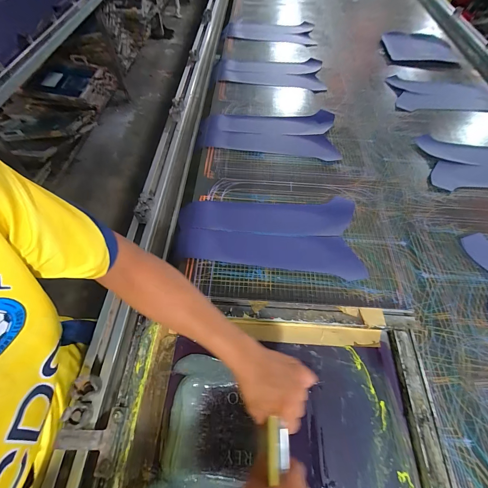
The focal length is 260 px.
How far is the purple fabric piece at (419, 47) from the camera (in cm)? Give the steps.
Opposite edges: (383, 47), (451, 48)
True size ≈ 32.7 cm
Size in the image = √((451 - 383)² + (48 - 47)²) = 68 px
Distance from the camera = focal length × true size / size in the image = 260 × 32.7 / 68 = 125.0 cm
